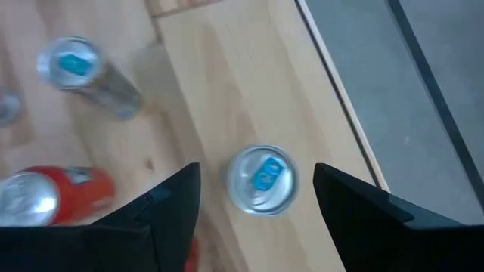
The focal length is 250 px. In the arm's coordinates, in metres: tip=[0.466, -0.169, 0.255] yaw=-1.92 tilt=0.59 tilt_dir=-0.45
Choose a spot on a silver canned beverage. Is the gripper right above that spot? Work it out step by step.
Silver canned beverage: pixel (263, 180)
Going straight down, the gripper lands at: (248, 181)
Gap right in the picture ≈ 0.010 m
Gap up in the picture ≈ 0.001 m
Picture right, in the arm's axes = (cos(yaw), sin(yaw)) = (cos(-1.92), sin(-1.92)) = (-0.342, -0.940)
Picture up, in the arm's axes = (-sin(yaw), cos(yaw)) = (0.940, -0.342)
Move = gap right × picture right + gap up × picture up = 0.010 × (-0.342, -0.940) + 0.001 × (0.940, -0.342) = (-0.002, -0.010) m
Target = tip + move = (0.466, -0.169) + (-0.002, -0.010) = (0.464, -0.179) m
Length of the move = √((-0.002)² + (-0.010)²) = 0.010 m
Lined up (within 0.02 m)? 0.010 < 0.02, so yes
